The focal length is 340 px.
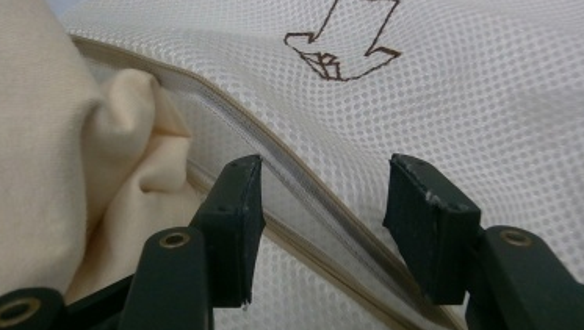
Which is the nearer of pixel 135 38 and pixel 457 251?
pixel 457 251

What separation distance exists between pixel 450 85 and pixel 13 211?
0.156 metres

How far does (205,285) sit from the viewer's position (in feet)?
0.193

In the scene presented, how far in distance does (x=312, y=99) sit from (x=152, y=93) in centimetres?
6.4

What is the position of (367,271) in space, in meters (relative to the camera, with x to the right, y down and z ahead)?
(0.022, 0.031, 0.097)

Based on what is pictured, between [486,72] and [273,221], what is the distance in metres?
0.111

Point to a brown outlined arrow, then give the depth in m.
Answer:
(343,35), 0.170 m

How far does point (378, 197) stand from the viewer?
4.10 inches

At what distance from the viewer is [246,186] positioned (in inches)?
3.32

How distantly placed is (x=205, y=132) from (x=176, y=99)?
1.7 centimetres

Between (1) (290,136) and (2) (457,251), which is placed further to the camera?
(1) (290,136)

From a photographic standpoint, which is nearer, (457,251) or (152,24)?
(457,251)

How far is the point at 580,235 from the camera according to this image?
4.56 inches

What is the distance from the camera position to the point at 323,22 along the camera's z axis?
17.8cm

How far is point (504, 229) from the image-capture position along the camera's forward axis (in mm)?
68

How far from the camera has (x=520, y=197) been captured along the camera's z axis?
126 millimetres

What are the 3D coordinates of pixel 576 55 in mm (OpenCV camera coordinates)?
(117, -45, 134)

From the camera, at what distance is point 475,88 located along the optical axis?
0.467 feet
